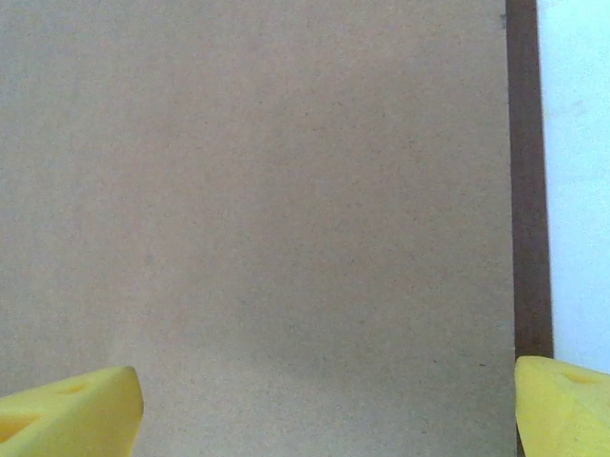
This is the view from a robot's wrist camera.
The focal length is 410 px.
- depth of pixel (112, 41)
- Depth: 19.6 cm.
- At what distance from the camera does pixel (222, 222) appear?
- Looks like 16.3 cm.
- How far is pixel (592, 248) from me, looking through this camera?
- I'd say 11.6 cm.
